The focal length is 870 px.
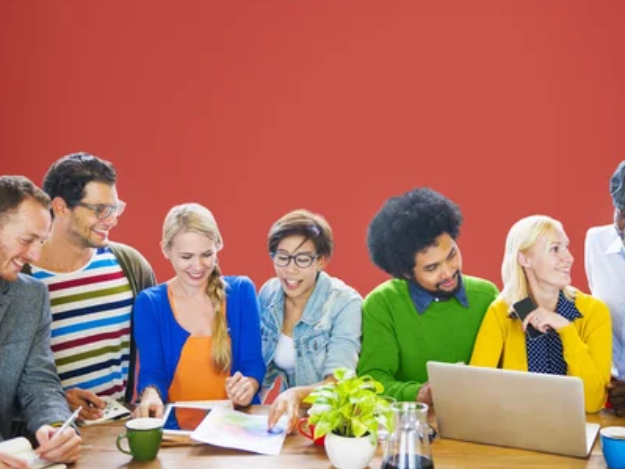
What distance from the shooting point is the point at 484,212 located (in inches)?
167

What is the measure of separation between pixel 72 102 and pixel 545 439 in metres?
2.97

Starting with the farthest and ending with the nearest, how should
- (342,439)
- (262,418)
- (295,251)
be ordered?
(295,251) > (262,418) > (342,439)

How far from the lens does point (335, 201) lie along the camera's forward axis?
430 cm

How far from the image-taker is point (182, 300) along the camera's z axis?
10.3 feet

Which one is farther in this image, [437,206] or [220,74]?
[220,74]

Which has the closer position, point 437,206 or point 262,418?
point 262,418

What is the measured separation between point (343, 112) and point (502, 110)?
2.58 feet

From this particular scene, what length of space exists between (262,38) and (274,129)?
1.49ft

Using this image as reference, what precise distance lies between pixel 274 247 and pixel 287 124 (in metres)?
1.29

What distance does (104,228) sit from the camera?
331cm

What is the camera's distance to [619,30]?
4.16m

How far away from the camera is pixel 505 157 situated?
167 inches

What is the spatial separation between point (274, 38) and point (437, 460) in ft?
8.61

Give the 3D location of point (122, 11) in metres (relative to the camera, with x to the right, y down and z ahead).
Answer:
(-0.93, -1.09, 4.29)

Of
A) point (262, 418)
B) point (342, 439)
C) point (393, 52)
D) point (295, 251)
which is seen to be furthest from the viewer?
point (393, 52)

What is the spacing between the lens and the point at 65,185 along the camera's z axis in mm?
3307

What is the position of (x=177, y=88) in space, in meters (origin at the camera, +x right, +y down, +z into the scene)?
(-0.66, -0.72, 4.31)

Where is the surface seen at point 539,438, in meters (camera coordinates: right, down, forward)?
(0.59, 0.53, 2.26)

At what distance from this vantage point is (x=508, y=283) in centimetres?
301

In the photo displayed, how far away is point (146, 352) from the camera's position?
3.05 metres

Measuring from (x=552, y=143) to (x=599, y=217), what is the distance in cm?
43

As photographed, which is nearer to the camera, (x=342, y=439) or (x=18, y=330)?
(x=342, y=439)
